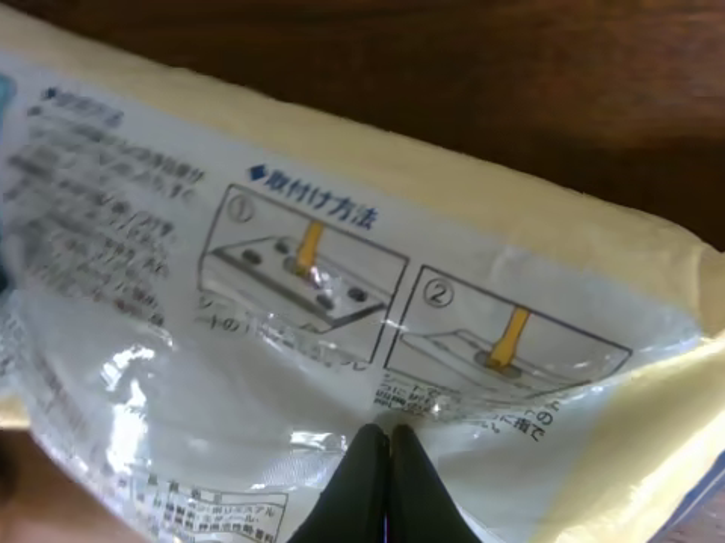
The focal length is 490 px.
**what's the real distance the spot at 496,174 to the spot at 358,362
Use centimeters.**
4.5 cm.

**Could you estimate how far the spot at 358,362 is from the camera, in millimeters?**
99 mm.

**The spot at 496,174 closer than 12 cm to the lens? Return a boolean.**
True

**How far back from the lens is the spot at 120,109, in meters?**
0.113 m.

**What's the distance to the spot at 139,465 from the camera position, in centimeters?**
12.4 cm.

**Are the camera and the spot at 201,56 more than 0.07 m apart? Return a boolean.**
True

